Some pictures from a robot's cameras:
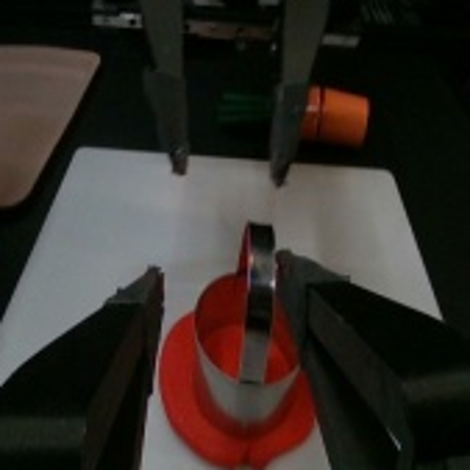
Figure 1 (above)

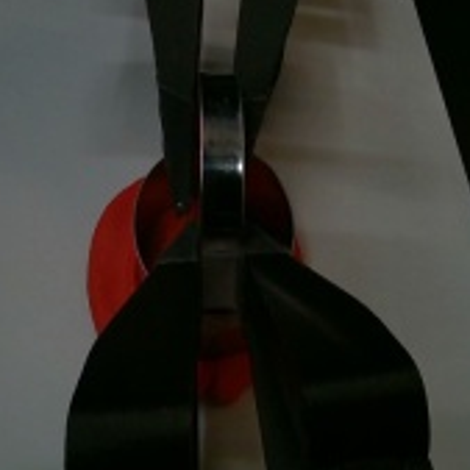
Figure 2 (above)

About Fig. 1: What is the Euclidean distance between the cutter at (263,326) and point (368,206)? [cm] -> 19.3 centimetres
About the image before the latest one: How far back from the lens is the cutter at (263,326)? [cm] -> 17.6 centimetres
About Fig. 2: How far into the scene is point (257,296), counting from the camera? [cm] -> 10.9 centimetres
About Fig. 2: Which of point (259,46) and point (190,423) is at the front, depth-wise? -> point (190,423)
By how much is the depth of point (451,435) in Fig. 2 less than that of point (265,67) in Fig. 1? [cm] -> 29.4 centimetres
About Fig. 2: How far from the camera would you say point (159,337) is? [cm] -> 9.3 centimetres
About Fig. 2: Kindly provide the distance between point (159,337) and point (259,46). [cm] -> 10.5 centimetres
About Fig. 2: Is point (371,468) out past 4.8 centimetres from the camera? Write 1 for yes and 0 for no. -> 1
